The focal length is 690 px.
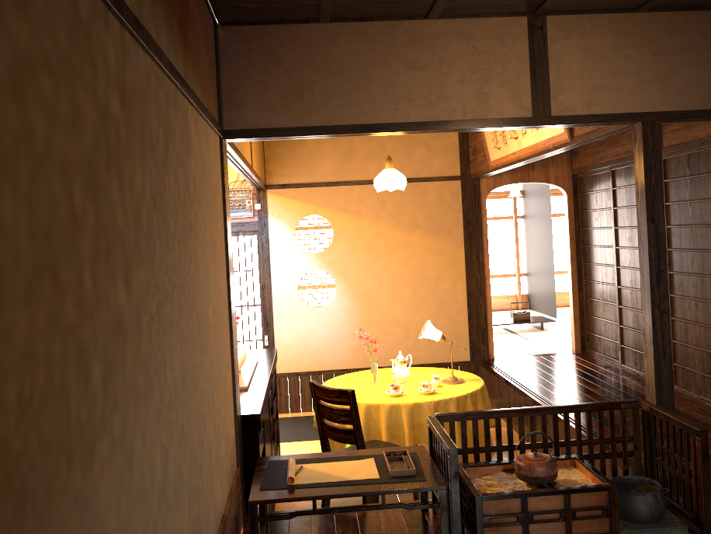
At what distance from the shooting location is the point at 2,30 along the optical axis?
0.95 metres

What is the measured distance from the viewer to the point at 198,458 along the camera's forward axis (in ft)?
7.92

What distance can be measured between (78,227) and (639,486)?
311cm

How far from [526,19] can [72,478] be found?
332 cm

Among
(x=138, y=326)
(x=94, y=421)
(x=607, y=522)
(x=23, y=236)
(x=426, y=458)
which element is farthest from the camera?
(x=426, y=458)

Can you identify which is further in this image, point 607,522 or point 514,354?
point 514,354

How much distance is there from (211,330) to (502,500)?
4.87 feet

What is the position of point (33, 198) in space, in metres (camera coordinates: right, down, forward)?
(-0.49, -0.10, 1.04)

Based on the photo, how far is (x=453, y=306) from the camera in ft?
25.1

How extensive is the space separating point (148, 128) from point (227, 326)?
68.4 inches

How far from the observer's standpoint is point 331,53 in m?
3.59

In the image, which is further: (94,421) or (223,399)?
(223,399)

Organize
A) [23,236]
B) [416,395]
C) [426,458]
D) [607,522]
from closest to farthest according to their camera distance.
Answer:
[23,236]
[607,522]
[426,458]
[416,395]

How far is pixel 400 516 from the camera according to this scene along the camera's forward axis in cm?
363

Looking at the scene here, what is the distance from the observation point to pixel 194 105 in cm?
262

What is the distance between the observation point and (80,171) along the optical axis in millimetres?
1267

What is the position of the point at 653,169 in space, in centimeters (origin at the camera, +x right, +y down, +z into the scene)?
(162, -53, 374)

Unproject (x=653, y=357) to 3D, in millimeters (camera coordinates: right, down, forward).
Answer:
(1622, 492, 3782)

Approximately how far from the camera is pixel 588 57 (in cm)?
369

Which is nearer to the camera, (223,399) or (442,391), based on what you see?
(223,399)

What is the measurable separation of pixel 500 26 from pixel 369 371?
3.38 meters

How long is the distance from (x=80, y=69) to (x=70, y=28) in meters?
0.08

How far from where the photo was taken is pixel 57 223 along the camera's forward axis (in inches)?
44.8
